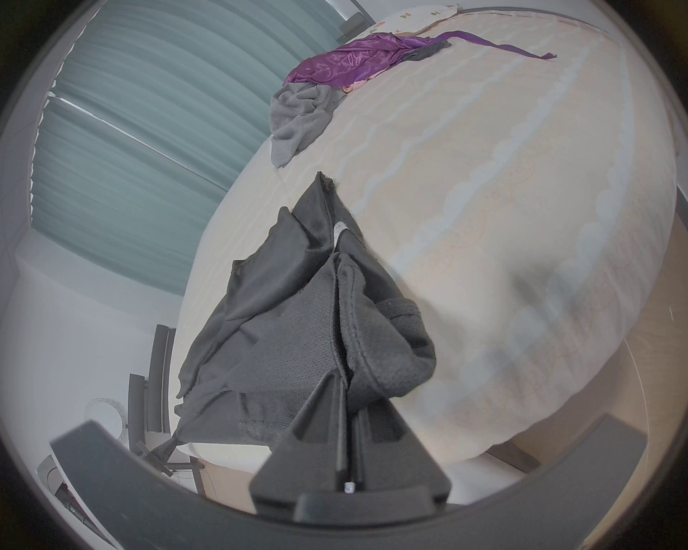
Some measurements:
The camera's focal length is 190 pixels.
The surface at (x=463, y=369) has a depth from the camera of 7 centimetres.
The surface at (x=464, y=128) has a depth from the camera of 11 centimetres.
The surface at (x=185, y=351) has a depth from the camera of 48 centimetres.
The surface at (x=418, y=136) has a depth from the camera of 14 centimetres.
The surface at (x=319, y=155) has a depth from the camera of 26 centimetres.
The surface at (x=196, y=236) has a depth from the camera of 161 centimetres.
